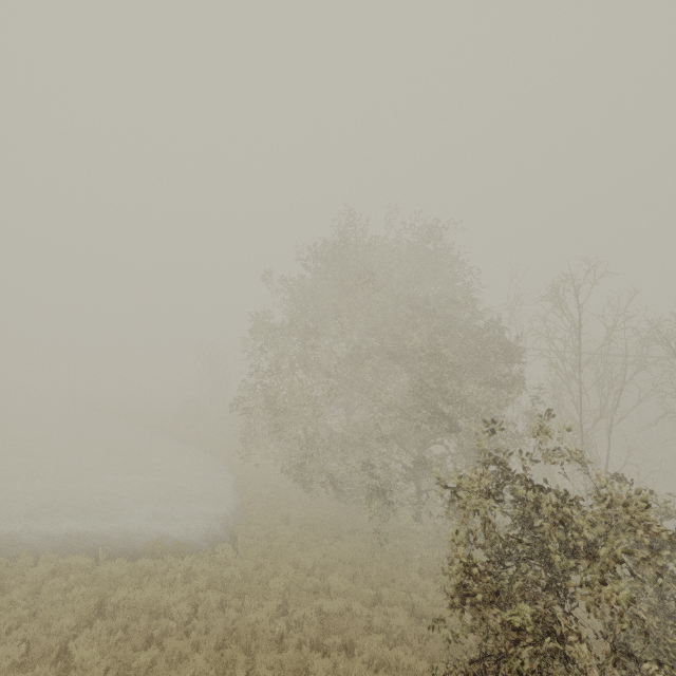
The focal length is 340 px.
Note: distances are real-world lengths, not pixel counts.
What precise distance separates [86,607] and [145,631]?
1.43 m

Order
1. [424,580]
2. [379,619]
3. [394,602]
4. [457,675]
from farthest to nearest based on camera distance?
[424,580] > [394,602] > [379,619] > [457,675]

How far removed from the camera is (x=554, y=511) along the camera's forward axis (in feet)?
16.9

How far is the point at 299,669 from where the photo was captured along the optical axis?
7.24 metres

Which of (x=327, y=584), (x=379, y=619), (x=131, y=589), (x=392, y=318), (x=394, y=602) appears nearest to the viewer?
(x=131, y=589)

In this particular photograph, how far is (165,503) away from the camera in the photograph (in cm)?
1634

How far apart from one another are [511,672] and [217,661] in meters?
5.81

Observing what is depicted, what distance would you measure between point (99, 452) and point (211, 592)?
69.9 ft

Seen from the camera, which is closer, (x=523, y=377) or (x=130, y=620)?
(x=130, y=620)

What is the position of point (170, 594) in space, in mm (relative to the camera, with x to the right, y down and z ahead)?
(-4048, 6193, 8172)

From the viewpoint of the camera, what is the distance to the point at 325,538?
14.1m

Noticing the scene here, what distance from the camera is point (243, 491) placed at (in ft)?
64.3

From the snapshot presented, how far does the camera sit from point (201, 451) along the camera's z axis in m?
29.1

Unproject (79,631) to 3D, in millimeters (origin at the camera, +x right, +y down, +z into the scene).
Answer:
(-5677, 6443, 7430)

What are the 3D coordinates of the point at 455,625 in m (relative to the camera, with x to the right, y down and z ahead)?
(3.30, 8.06, 9.46)

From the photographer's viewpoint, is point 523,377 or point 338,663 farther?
point 523,377

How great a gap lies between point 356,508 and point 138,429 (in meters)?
27.6

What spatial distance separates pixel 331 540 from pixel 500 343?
35.4 feet

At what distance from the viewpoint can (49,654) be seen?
6.20 meters

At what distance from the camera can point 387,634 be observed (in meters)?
8.84

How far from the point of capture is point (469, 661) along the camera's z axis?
204 inches

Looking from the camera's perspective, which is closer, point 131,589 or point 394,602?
point 131,589

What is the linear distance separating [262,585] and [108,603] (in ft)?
13.6
